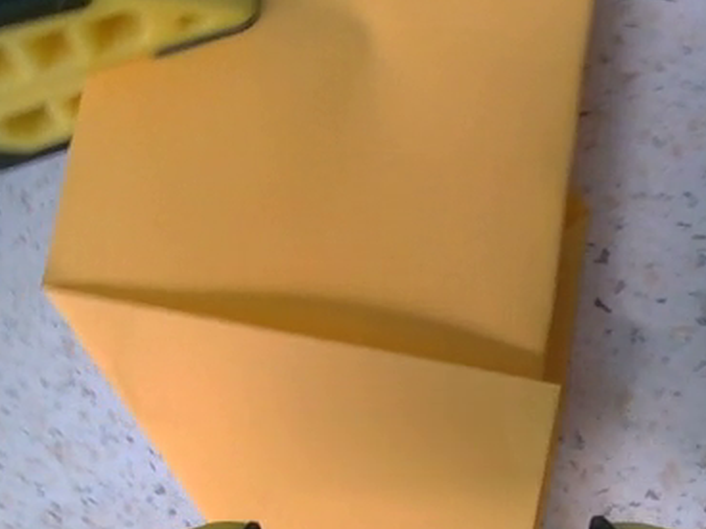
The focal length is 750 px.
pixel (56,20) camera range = 0.14 metres
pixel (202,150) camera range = 0.15 metres
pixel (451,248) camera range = 0.14 metres
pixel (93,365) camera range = 0.26 metres
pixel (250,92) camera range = 0.15 metres
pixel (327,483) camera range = 0.14 metres
